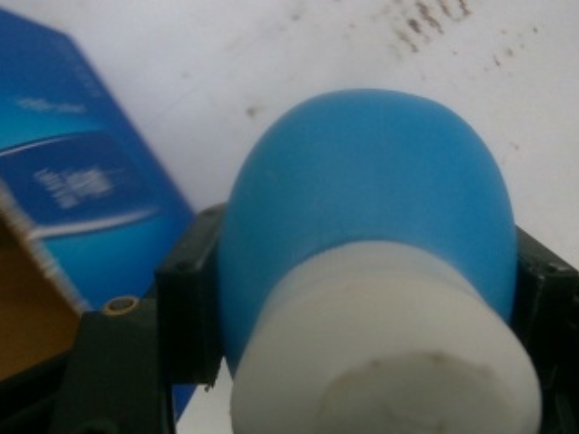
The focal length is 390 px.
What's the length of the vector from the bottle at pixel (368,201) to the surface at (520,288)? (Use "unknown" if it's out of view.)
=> Approx. 39 mm.
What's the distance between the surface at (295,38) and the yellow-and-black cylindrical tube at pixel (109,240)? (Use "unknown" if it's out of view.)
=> unknown
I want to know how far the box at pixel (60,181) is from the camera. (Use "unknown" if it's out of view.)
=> Approx. 205 mm.
